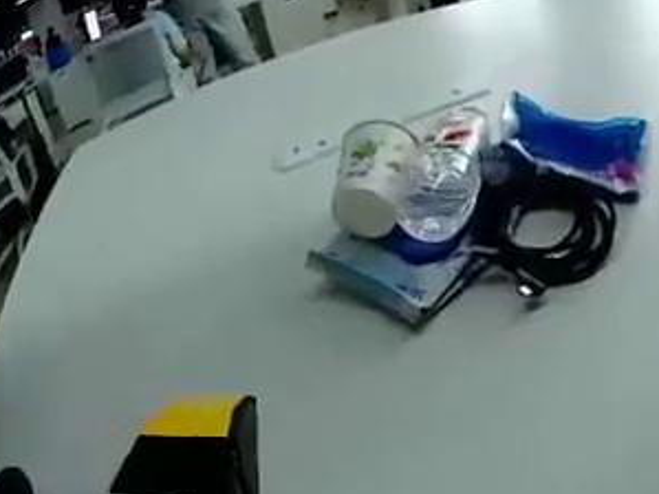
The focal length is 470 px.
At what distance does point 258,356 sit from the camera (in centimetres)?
33.2

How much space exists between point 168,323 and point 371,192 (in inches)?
8.33

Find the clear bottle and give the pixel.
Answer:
(437, 195)

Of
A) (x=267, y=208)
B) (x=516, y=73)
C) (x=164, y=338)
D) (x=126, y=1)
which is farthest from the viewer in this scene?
(x=126, y=1)

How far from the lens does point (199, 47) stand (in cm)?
249.8

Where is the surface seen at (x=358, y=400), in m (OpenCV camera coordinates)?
(0.014, 0.093, 0.276)

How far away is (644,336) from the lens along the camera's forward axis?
0.23 meters

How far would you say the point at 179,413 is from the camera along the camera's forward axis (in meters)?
0.11

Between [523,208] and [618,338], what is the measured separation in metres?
0.15

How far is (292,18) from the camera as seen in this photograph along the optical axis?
293.8 centimetres

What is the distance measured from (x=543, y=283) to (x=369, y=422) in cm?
14.4

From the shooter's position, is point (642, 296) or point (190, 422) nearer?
point (190, 422)

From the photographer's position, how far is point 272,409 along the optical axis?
11.49 inches

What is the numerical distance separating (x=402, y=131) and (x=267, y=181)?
0.675 ft

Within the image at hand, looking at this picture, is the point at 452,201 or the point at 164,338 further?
the point at 164,338

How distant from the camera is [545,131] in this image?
1.228 ft

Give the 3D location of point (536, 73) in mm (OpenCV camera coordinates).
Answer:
(285, -247, 581)

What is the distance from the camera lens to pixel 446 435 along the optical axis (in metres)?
0.24
